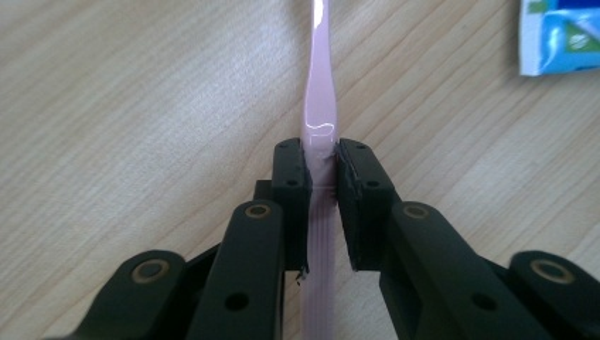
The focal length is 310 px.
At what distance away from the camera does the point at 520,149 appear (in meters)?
0.14

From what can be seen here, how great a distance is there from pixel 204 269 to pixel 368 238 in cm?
4.3

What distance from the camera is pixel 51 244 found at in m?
0.12

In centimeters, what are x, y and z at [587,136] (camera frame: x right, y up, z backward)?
(13.8, 1.6, -14.6)

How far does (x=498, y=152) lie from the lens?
14.2cm

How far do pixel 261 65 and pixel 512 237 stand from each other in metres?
0.14

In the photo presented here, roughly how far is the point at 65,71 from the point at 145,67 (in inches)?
1.19

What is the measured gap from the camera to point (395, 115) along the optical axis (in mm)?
136

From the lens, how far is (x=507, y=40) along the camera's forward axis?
139 millimetres

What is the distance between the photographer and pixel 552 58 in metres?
0.13

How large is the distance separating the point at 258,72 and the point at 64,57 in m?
0.08

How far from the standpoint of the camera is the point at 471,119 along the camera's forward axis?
0.458 ft

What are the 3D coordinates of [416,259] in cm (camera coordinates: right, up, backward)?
(2.4, -1.8, -6.2)

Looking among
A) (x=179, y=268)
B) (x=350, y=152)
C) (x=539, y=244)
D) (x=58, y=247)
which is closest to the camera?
(x=179, y=268)

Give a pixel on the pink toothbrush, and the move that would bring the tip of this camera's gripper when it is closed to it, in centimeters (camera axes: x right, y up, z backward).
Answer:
[316, 91], offset (-0.4, 2.9, 0.8)

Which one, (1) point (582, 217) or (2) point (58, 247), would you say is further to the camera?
(1) point (582, 217)

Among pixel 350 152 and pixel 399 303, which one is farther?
pixel 350 152

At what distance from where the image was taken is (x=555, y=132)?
0.14 meters
